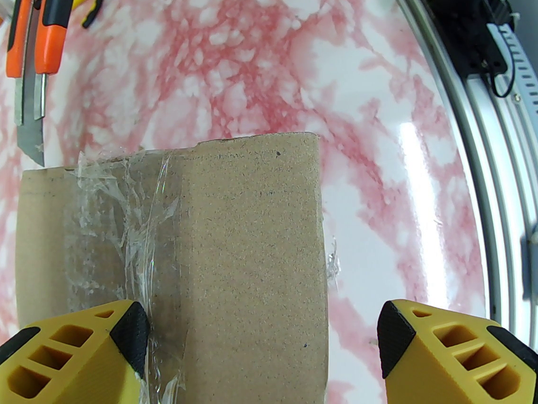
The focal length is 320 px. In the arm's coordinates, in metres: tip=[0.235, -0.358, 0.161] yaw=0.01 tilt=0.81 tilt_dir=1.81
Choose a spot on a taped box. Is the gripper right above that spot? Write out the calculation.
Taped box: at (231, 251)
Spot straight below the gripper: (244, 310)
Error right in the image ≈ -0.003 m
Error up in the image ≈ 0.019 m
Image right, in the arm's axes = (cos(yaw), sin(yaw)) = (cos(0.01), sin(0.01)) = (1.000, 0.010)
Image up, in the arm's axes = (-sin(yaw), cos(yaw)) = (-0.010, 1.000)
Move = error right · image right + error up · image up = -0.003 · (1.000, 0.010) + 0.019 · (-0.010, 1.000) = (-0.003, 0.019) m
Target = tip + move = (0.235, -0.358) + (-0.003, 0.019) = (0.232, -0.339) m
Length of the move = √((-0.003)² + 0.019²) = 0.019 m
Lined up (within 0.02 m)? 0.019 < 0.02, so yes
